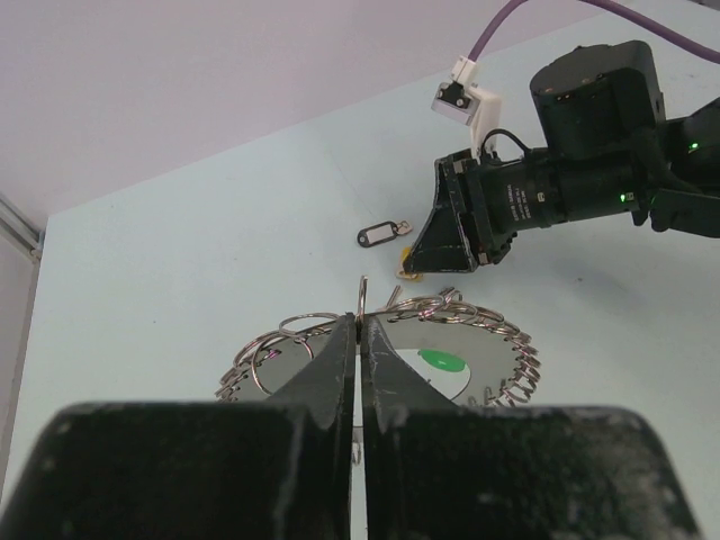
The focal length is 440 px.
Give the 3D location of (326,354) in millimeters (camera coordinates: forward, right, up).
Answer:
(107, -9, -20)

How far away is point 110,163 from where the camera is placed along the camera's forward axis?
637 mm

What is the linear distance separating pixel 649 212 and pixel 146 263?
538mm

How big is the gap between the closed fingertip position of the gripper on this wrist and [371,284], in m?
0.324

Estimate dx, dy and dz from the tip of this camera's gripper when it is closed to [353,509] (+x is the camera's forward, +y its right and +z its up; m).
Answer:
(-0.059, 0.000, -0.031)

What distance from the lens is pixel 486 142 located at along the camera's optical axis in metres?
0.364

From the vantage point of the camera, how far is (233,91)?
0.629 meters

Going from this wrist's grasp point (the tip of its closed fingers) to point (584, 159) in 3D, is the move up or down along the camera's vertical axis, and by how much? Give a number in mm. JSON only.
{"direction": "up", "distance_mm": 96}

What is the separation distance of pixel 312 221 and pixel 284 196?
0.070 m

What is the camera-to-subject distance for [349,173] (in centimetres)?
59.7

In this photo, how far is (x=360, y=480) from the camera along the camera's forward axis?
0.284 ft

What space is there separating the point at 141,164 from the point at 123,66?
0.143 metres

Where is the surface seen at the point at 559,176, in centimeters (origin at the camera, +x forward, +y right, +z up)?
(31.8, 14.3, 7.1)

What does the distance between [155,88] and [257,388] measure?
0.566 metres

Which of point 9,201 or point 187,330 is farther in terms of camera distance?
point 9,201

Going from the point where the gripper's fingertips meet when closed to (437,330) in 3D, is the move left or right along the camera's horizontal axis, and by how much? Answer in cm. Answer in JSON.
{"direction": "right", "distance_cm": 2.9}

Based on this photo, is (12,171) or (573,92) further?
(12,171)

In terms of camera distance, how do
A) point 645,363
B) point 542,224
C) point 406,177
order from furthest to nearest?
point 406,177 → point 645,363 → point 542,224

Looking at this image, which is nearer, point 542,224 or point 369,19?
point 542,224

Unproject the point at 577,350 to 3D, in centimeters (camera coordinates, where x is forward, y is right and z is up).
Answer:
(38.5, 18.9, -6.8)

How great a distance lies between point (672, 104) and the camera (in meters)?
0.565

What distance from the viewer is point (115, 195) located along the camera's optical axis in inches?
26.13

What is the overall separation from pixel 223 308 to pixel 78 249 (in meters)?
0.270

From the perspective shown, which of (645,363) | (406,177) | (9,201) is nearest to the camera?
(645,363)

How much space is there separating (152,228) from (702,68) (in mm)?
786

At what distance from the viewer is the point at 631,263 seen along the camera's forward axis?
431mm

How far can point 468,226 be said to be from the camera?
1.205 feet
